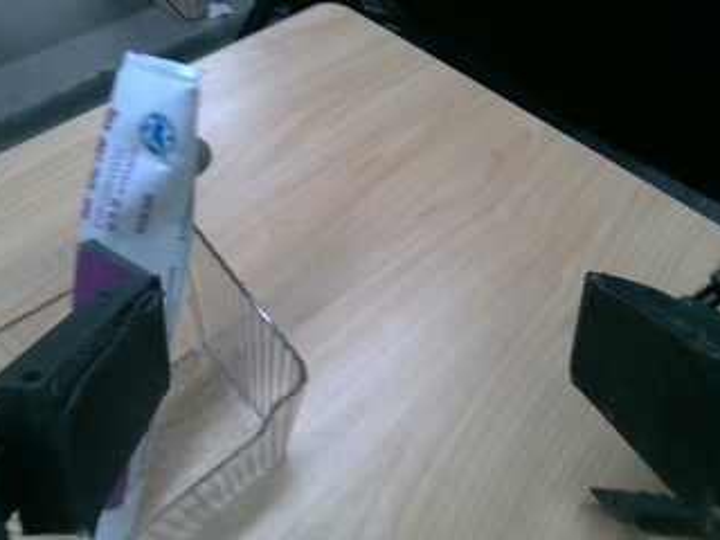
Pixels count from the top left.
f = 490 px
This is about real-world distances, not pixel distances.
**How far is pixel [237, 374] located from pixel [289, 275]?**
7.8 centimetres.

**Tell me how far it is between pixel [372, 203] and pixel [397, 514].**
19.6 centimetres.

**Guess how far pixel [372, 203] is from the lens.**
34.4 centimetres.

**Depth of pixel [289, 275] minus depth of pixel [237, 374]?**
5.8 centimetres.

**Has pixel [16, 97] got more than 200 centimetres of space between it and the camera? Reply YES or NO.**
NO.

**is pixel [685, 208] nearer to camera compared to pixel [397, 514]
Reply YES or NO.**
NO.

